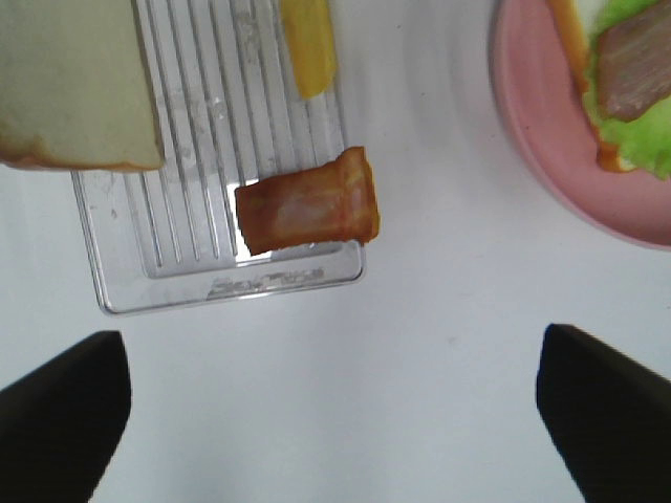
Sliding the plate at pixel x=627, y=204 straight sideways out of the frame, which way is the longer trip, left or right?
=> left
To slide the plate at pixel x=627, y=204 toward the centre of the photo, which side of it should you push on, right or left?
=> right
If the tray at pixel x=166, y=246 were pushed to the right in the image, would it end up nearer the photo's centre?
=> yes
